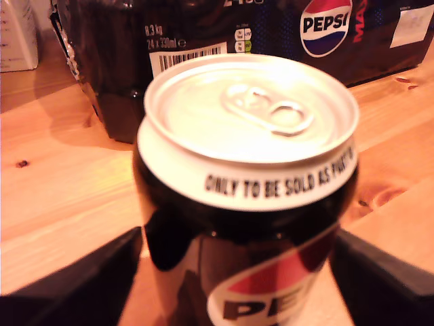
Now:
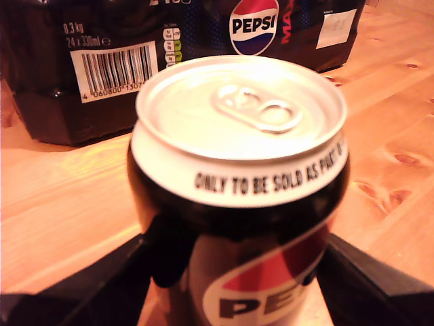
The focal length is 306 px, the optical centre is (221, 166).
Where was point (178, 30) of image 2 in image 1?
[249, 30]
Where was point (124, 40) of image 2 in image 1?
[198, 41]
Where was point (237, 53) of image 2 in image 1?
[306, 52]
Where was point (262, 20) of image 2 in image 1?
[333, 18]
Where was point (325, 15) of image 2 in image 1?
[402, 12]
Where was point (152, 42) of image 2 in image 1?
[224, 43]
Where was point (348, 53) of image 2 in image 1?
[424, 53]
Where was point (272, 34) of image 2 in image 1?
[344, 32]
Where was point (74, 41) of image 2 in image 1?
[153, 43]
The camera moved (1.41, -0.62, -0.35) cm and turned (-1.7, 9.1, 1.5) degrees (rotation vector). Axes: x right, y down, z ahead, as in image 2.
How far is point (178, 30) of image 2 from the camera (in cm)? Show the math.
Same point in image 1: (249, 30)
Lens distortion: small
With the camera's turn undone = (249, 30) rotated by (1.7, -9.1, -1.5) degrees = (197, 19)
Shift in x = 197 - 178 = 19 px
Pixels from centre = 197 - 221 = -24 px
Depth = (focal length × move right - pixels from centre × move ahead) / shift = (306 × 1.41 - (-24) × (-0.35)) / 19 = (431.46 - 8.4) / 19 = 423.06 / 19 = 22.3 cm
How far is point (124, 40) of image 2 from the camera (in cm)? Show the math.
Same point in image 1: (198, 41)
Lens distortion: small
With the camera's turn undone = (198, 41) rotated by (1.7, -9.1, -1.5) degrees = (144, 28)
Shift in x = 144 - 124 = 20 px
Pixels from centre = 144 - 221 = -77 px
Depth = (focal length × move right - pixels from centre × move ahead) / shift = (306 × 1.41 - (-77) × (-0.35)) / 20 = (431.46 - 26.95) / 20 = 404.51 / 20 = 20.2 cm
